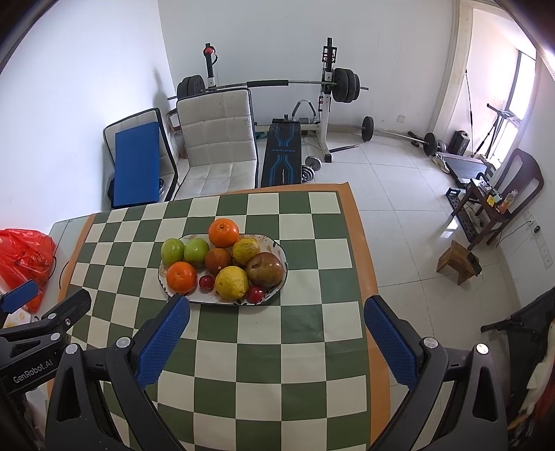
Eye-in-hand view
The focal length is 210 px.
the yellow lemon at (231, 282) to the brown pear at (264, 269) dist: 6 cm.
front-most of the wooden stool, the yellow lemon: The yellow lemon.
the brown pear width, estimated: 6 cm.
